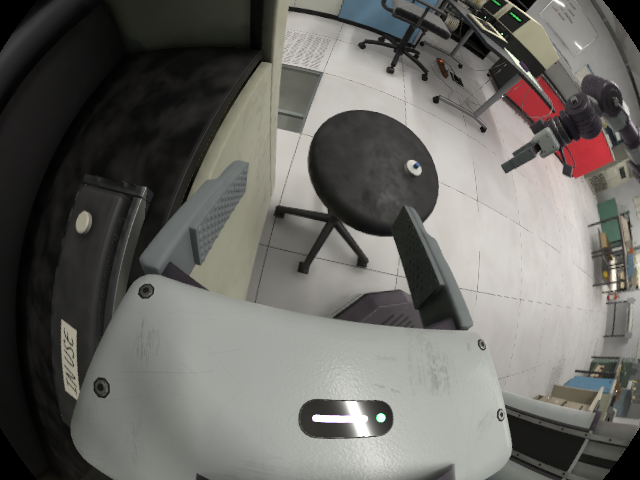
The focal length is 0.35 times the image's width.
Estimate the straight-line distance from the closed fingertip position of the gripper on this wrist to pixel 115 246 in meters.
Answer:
0.20

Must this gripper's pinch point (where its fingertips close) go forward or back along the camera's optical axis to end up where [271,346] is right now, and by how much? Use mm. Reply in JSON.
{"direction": "back", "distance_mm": 103}

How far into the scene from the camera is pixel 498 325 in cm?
109.4

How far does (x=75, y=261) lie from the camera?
122 millimetres

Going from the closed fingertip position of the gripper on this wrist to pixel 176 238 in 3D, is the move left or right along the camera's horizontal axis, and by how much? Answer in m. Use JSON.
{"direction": "left", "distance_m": 0.054}

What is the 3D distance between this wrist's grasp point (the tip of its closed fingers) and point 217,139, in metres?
0.17

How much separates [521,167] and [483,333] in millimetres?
1754

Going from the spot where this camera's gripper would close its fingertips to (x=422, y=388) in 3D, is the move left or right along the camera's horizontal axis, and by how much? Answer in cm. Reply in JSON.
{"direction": "right", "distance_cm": 2.0}

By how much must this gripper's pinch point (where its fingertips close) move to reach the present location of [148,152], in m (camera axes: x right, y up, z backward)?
(-0.198, 0.071, -0.044)

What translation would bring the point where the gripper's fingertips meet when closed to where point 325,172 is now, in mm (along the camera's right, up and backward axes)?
(7, 103, -279)

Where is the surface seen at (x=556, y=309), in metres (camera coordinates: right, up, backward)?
(2.501, -0.735, -1.318)

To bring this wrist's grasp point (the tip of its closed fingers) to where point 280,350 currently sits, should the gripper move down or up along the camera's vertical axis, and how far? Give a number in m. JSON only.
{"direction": "down", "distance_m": 0.050}

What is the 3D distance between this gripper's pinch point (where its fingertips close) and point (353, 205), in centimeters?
28.5

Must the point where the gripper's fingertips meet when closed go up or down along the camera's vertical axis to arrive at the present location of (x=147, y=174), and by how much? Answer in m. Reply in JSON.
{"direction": "up", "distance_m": 0.042}

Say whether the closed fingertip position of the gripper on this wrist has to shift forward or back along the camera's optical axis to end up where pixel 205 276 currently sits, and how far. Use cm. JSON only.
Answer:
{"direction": "forward", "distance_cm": 13.3}

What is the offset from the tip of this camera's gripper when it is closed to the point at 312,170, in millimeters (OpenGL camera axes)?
(-19, 111, -291)

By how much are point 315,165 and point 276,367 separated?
0.43m

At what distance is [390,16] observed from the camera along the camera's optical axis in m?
1.25

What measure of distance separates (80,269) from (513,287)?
6.531 feet

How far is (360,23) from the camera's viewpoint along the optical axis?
1449 mm
